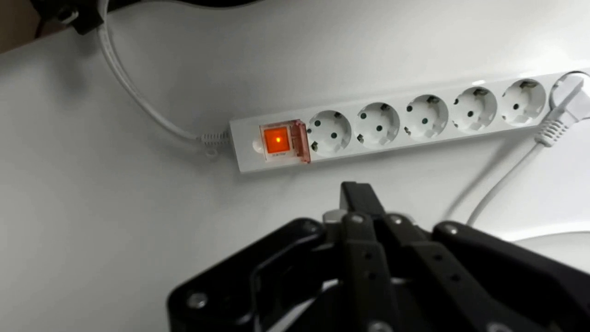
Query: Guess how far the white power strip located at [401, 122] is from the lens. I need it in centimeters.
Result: 29.8 centimeters
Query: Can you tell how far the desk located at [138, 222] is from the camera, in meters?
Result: 0.356 meters
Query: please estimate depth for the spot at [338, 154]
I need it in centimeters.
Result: 30.6 centimeters
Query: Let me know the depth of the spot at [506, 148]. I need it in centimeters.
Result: 34.9 centimeters
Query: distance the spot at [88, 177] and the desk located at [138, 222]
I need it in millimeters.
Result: 65 millimeters
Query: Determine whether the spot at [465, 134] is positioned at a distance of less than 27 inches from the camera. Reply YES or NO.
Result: YES
